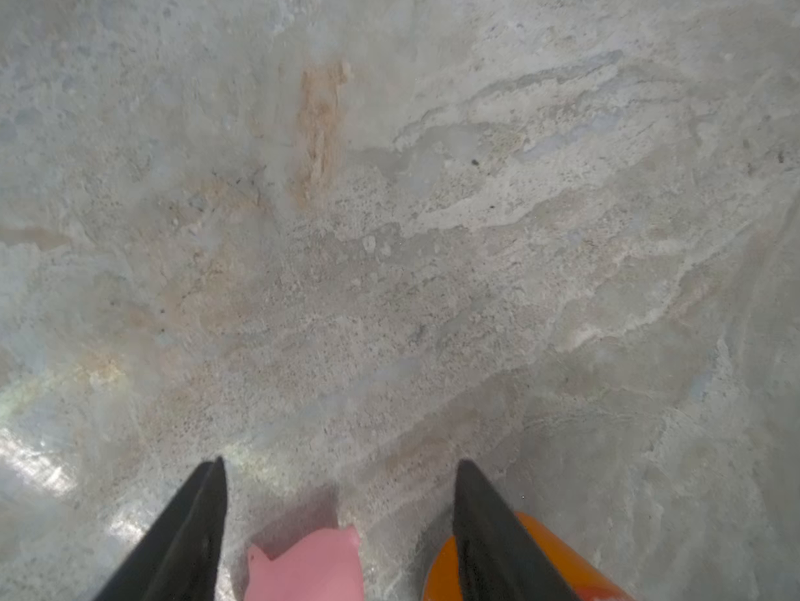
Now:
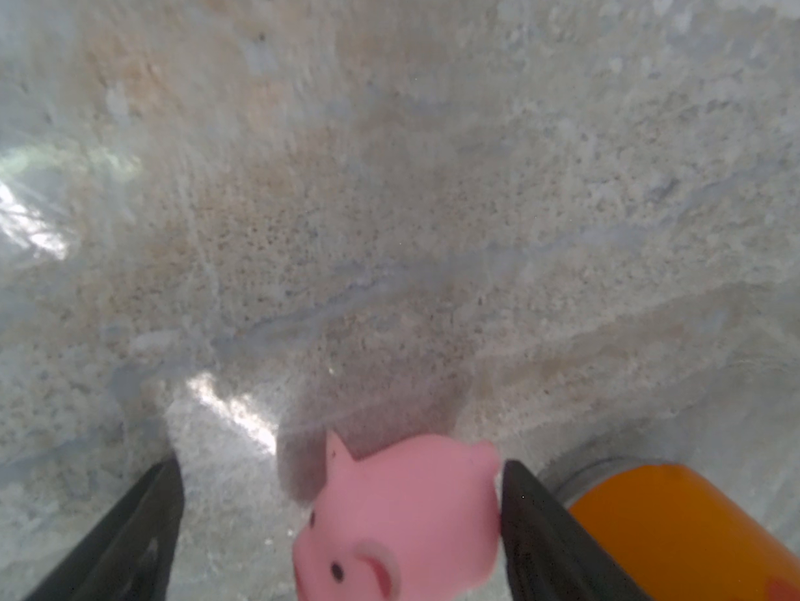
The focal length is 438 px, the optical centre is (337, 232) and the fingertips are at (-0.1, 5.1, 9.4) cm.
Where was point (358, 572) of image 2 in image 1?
out of view
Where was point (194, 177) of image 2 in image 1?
[138, 407]
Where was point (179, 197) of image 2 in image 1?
[132, 420]
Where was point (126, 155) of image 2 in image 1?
[102, 407]
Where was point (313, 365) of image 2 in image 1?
[228, 501]
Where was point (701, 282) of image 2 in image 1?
[473, 378]
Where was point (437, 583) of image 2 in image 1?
out of view
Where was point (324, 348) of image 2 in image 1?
[233, 487]
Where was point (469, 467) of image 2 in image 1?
[353, 551]
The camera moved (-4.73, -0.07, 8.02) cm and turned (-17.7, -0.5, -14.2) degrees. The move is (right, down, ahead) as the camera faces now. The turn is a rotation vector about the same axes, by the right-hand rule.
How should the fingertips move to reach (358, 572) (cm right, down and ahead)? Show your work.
Match in image 1: out of view, so can't triangulate
Estimated depth ≈ 8.5 cm
Right of the camera ≈ 0.4 cm
Down from the camera ≈ 6.1 cm
Offset = (right, down, depth) - fingertips = (0.4, 6.1, 8.5) - (-0.1, 5.1, 9.4) = (0.5, 1.0, -0.9) cm
Between the fingers? yes
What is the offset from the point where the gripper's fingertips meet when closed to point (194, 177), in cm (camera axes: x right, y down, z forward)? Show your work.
Match in image 1: (138, 407)
Lens distortion: small
Without the rotation = (138, 407) rotated by (17.7, 0.5, 14.2) degrees = (134, 215)
Disparity in x = 134 - 194 = -60 px
Pixels from centre = 134 - 337 = -203 px
Depth = (focal length · move right - pixels from centre · move ahead) / disparity = (438 · (-4.73) - (-203) · 8.02) / (-60) = (-2071.74 - (-1628.06)) / (-60) = -443.68 / (-60) = 7.4 cm
Right of the camera = (x - centre x) · depth / focal length = (194 - 337) · 7.4 / 438 = -2.4 cm
Down from the camera = (y - centre y) · depth / focal length = (177 - 232) · 7.4 / 438 = -0.9 cm
Offset = (right, down, depth) - fingertips = (-2.4, -0.9, 7.4) - (-0.1, 5.1, 9.4) = (-2.3, -6.0, -2.0) cm
Between the fingers? no
